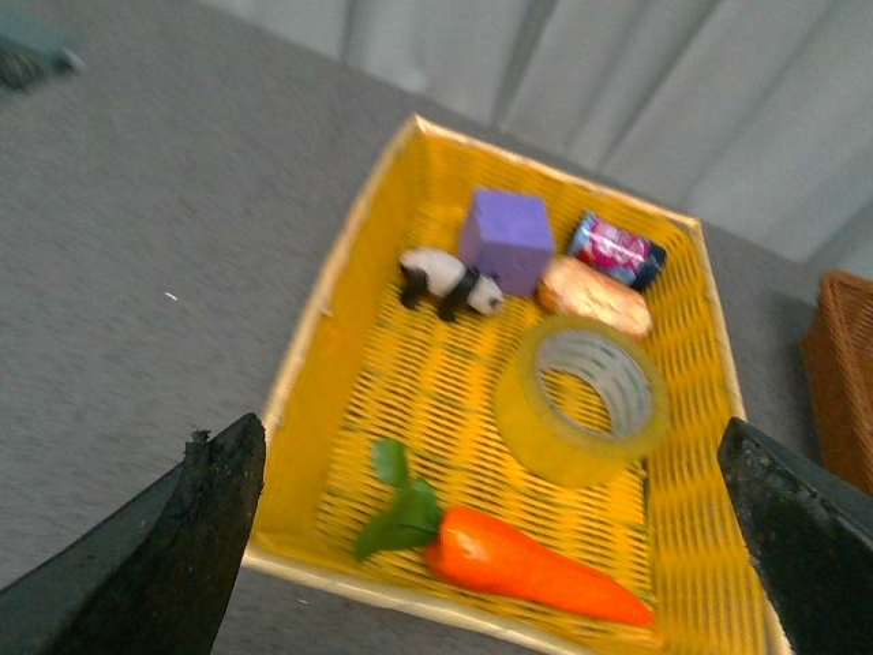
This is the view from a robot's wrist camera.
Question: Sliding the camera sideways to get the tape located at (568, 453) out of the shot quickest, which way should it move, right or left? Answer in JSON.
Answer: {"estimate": "left"}

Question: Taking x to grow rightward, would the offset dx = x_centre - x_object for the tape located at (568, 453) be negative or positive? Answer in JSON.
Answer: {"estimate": "negative"}

